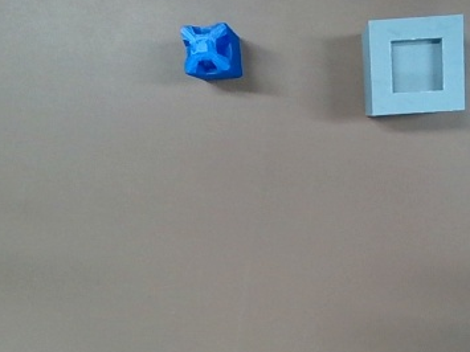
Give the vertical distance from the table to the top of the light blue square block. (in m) 0.078
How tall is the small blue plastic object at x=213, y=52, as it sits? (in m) 0.085
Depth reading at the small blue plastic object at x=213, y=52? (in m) 0.482
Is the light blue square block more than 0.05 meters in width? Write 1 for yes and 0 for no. 1
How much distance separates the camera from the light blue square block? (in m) 0.498
